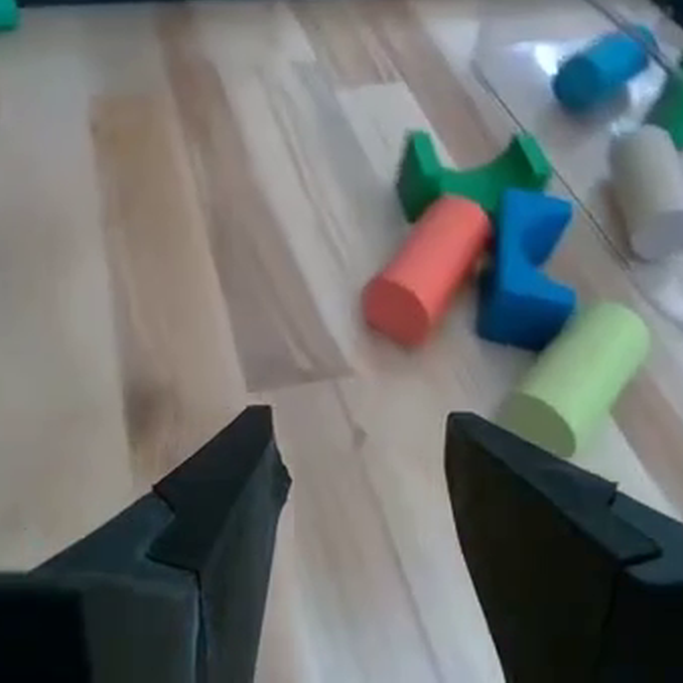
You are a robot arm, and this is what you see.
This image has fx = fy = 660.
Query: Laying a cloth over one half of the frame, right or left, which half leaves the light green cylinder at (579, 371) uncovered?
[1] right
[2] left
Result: 2
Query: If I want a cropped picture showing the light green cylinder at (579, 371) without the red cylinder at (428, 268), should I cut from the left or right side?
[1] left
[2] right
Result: 1
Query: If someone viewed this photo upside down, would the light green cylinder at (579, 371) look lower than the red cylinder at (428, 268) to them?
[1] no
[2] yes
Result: 1
